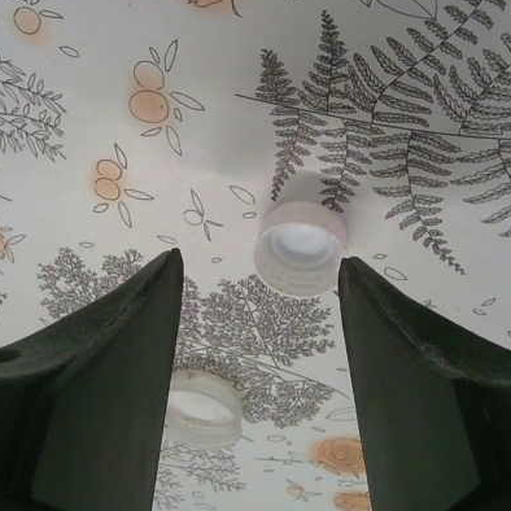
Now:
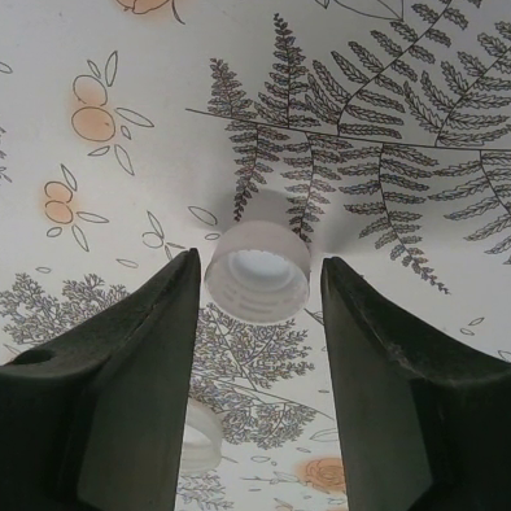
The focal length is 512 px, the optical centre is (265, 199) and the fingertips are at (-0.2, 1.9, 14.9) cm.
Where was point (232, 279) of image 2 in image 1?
[273, 254]
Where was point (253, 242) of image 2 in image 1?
[292, 219]
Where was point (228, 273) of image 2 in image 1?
[270, 248]
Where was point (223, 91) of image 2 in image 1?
[271, 79]
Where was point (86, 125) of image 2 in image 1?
[142, 107]
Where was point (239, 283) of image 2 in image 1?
[279, 258]
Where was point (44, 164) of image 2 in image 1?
[99, 142]
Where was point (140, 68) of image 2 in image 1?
[197, 55]
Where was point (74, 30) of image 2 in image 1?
[140, 20]
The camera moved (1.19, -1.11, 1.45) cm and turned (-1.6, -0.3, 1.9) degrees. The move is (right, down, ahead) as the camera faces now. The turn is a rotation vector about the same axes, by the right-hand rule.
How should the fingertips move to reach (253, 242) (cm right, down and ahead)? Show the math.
In image 1: (292, 219)
Lens distortion: small
Without the rotation = (292, 219) rotated by (1.6, 0.3, -1.9) degrees = (295, 204)
Disparity in x = 295 - 253 = 42 px
Pixels from centre = 295 - 265 = 30 px
Depth = (focal length × move right - pixels from centre × move ahead) / disparity = (512 × 1.19 - 30 × 1.45) / 42 = (609.28 - 43.5) / 42 = 565.78 / 42 = 13.5 cm
Right of the camera = (x - centre x) × depth / focal length = (253 - 265) × 13.5 / 512 = -0.3 cm
Down from the camera = (y - centre y) × depth / focal length = (242 - 199) × 13.5 / 512 = 1.1 cm
From the fingertips = (right, down, depth) - fingertips = (-0.3, 1.1, 13.5) - (-0.2, 1.9, 14.9) = (-0.1, -0.8, -1.4) cm
Would the fingertips close on that exact spot? maybe
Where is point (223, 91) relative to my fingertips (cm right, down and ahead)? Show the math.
In image 1: (271, 79)
Lens distortion: small
Without the rotation = (271, 79) rotated by (1.6, 0.3, -1.9) degrees = (269, 64)
Disparity in x = 269 - 223 = 46 px
Pixels from centre = 269 - 265 = 4 px
Depth = (focal length × move right - pixels from centre × move ahead) / disparity = (512 × 1.19 - 4 × 1.45) / 46 = (609.28 - 5.8) / 46 = 603.48 / 46 = 13.1 cm
Right of the camera = (x - centre x) × depth / focal length = (223 - 265) × 13.1 / 512 = -1.1 cm
Down from the camera = (y - centre y) × depth / focal length = (91 - 199) × 13.1 / 512 = -2.8 cm
From the fingertips = (right, down, depth) - fingertips = (-1.1, -2.8, 13.1) - (-0.2, 1.9, 14.9) = (-0.9, -4.7, -1.8) cm
Would the fingertips close on that exact spot? no
